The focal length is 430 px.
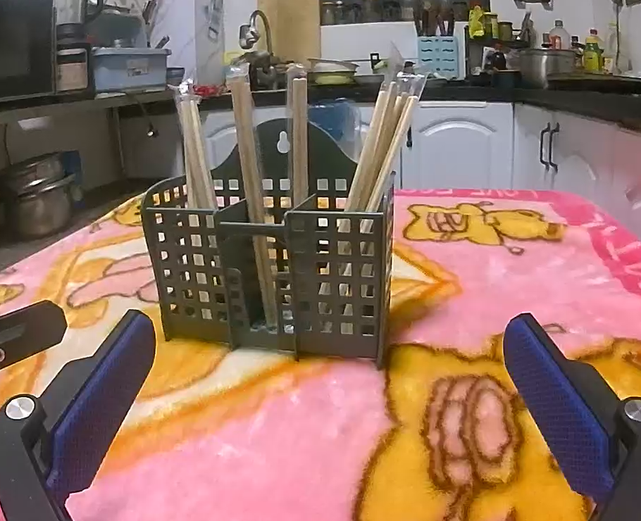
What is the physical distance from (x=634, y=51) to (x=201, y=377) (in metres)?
1.804

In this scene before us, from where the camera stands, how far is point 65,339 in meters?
0.326

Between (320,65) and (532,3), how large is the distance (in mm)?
1072

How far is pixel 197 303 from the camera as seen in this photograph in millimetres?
315

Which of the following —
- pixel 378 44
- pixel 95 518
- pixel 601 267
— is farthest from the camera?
pixel 378 44

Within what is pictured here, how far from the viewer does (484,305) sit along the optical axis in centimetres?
35.1

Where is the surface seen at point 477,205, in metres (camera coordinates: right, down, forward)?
(0.240, -0.081, 0.630)

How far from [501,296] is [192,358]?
0.263 m

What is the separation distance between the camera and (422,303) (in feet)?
1.199

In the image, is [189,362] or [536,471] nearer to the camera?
[536,471]

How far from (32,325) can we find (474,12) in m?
2.047

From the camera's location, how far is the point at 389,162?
29.6 cm

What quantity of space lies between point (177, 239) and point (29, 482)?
0.839 ft

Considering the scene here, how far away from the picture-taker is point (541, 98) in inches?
38.90

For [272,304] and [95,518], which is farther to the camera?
[272,304]

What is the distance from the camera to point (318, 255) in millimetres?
275

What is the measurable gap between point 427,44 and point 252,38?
809 mm

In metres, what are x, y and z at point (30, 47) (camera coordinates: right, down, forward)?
(-0.704, -0.477, 0.769)

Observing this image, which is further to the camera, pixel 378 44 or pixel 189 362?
pixel 378 44

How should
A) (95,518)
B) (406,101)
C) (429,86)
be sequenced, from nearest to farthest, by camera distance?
(95,518) → (406,101) → (429,86)

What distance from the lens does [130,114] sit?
163.8cm

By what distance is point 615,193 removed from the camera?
61.2cm

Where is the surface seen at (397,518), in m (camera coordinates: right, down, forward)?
(0.035, 0.123, 0.175)
